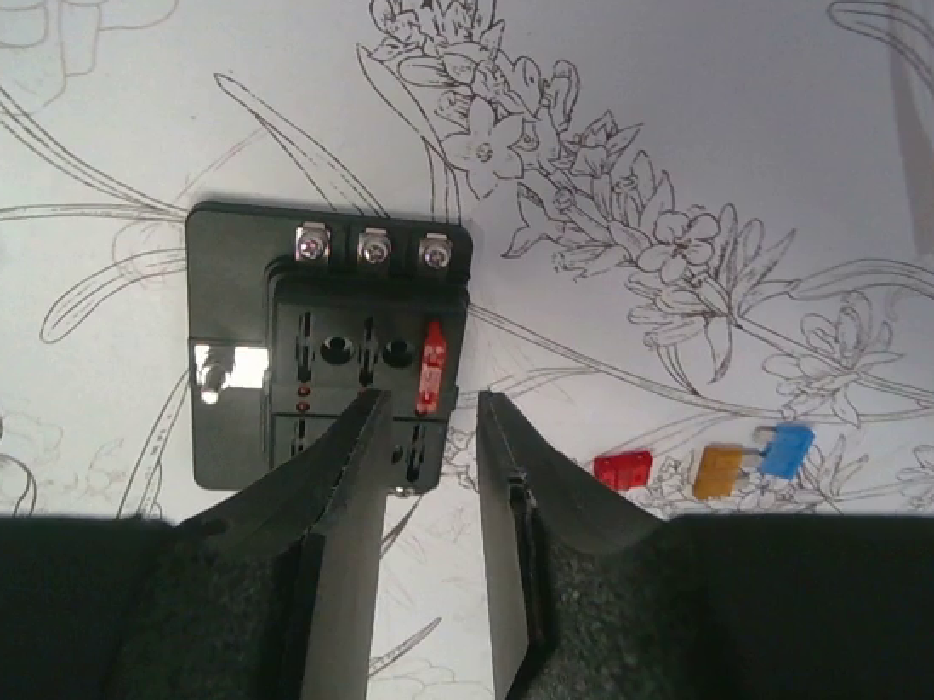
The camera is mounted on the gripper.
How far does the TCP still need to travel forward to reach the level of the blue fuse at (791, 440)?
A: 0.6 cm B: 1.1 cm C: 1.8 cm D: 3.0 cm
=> D: 3.0 cm
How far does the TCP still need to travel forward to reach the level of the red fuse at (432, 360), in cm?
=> 1.7 cm
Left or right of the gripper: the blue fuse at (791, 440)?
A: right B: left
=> A: right
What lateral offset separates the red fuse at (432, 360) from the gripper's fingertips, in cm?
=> 0.3 cm to the right
